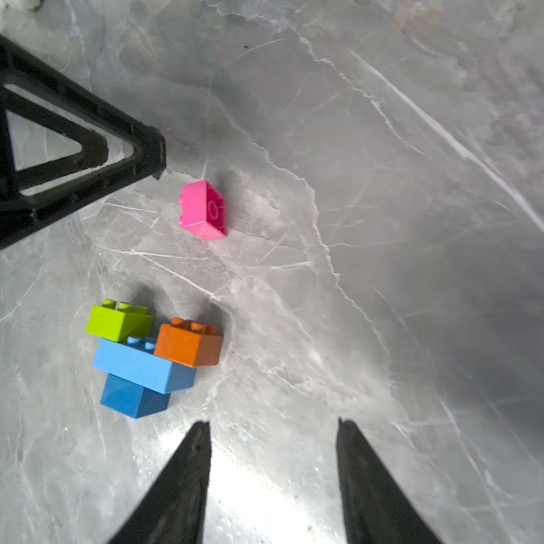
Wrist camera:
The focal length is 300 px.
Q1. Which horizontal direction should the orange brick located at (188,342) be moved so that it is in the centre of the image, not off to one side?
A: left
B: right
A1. B

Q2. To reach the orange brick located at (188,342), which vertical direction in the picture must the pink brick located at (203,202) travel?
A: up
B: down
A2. B

